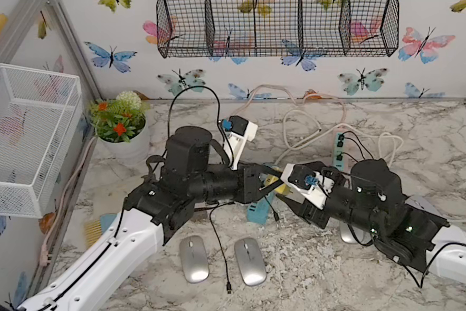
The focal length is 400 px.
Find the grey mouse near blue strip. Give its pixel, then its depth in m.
(251, 263), 0.889 m
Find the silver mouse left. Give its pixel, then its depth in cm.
(193, 250), 90.9 cm
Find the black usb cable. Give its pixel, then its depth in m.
(229, 289), 0.870 m
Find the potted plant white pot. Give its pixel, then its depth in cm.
(113, 150), 102.5 cm
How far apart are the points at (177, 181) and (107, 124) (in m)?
0.446
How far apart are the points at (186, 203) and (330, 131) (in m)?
0.633
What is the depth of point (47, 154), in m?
0.652
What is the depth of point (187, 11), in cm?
99.6
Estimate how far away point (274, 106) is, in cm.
122.8
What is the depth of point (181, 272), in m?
0.892
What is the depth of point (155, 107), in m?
1.227
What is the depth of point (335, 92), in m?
1.262
